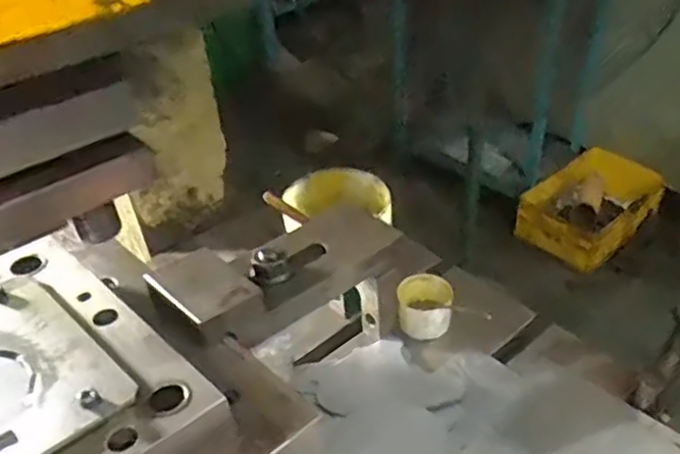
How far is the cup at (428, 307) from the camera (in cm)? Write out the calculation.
Edges: (425, 273), (425, 341)
Real span ≈ 8.2 cm
Span in the image = 341 - 273 = 68 px
Focal length ≈ 670 px
Depth = focal length * real span / span in the image = 670 * 8.2 / 68 = 80.8 cm
